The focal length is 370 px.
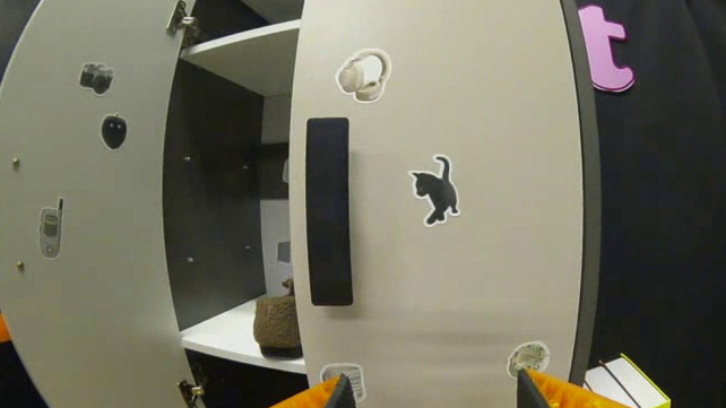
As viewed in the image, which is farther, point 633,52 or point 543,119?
point 633,52

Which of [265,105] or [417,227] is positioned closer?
[417,227]

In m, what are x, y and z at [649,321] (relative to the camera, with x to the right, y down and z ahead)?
(0.636, 0.310, 0.590)

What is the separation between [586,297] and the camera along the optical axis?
0.924ft

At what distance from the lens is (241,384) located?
1.860ft

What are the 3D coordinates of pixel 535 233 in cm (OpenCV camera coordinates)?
(14.9, 2.9, 28.8)

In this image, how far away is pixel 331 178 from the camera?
0.955ft

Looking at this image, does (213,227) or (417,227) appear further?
(213,227)

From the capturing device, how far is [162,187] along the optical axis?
0.443m

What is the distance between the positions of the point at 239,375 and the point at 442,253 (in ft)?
1.647

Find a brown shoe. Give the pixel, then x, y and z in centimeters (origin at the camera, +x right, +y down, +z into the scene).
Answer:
(279,323), at (-10.2, 15.7, 39.9)

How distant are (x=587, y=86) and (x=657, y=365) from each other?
31.63 inches

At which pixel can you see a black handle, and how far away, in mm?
[328, 211], 293 mm

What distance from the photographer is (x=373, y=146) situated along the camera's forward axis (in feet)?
1.034

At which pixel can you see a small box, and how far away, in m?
(633, 385), 0.312 m

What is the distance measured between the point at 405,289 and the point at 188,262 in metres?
0.355

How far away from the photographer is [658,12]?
61.4cm

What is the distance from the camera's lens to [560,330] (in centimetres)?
28.4

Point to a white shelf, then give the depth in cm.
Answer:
(225, 340), 44.7 cm

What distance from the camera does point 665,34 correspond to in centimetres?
60.6

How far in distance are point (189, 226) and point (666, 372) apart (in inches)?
42.39
